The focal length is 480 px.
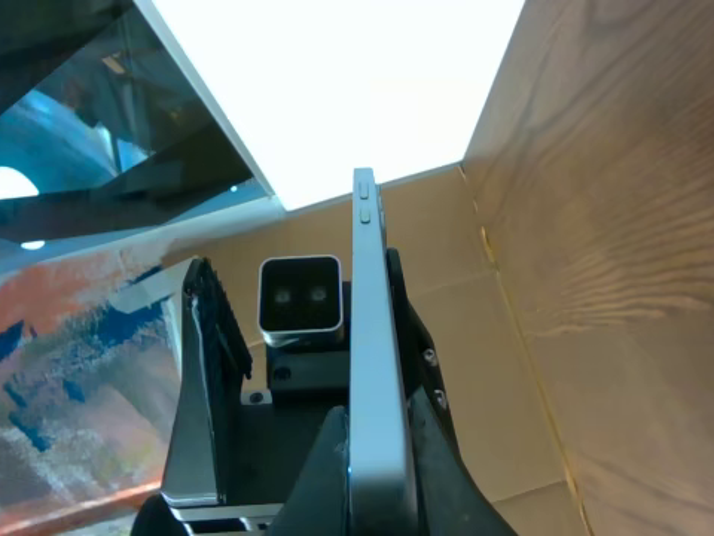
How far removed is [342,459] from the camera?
0.246 ft

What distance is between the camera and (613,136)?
0.423m

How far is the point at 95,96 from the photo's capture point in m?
0.612

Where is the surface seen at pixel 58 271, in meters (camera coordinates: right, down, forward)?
(-0.544, 0.007, 0.887)

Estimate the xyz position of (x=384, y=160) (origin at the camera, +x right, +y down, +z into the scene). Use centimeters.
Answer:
(4.8, -18.6, 83.1)

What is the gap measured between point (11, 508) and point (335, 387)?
93.7 centimetres

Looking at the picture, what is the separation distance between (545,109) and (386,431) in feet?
1.790

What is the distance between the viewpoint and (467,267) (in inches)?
35.31

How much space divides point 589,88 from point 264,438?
42.5cm

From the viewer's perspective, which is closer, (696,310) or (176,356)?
(696,310)

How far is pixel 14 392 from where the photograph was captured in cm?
85.5

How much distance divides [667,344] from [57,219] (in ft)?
3.057

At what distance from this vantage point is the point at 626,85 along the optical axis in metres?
0.386

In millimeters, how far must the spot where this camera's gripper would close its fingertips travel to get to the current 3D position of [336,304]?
143

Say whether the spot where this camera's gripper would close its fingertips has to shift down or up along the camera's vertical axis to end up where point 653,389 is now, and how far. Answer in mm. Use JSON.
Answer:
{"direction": "down", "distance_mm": 88}

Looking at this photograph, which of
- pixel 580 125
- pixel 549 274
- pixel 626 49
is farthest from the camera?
pixel 549 274

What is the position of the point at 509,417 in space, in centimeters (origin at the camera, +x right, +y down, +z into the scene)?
(27.0, 26.3, 84.5)

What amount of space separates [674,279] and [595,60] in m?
0.201

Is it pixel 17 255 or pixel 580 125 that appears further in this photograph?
pixel 17 255

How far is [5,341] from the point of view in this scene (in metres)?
0.869

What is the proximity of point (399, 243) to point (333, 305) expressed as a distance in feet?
2.229

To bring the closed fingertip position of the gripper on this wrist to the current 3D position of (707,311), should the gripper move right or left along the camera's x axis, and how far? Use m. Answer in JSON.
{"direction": "right", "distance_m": 0.272}

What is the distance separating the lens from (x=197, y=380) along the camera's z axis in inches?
5.88

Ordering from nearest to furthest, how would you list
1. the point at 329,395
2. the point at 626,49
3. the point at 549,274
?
the point at 329,395 < the point at 626,49 < the point at 549,274

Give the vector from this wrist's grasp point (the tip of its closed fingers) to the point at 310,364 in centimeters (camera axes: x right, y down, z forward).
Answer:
(-2.2, 0.7, 11.7)

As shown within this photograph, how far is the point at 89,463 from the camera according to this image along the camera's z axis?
33.03 inches
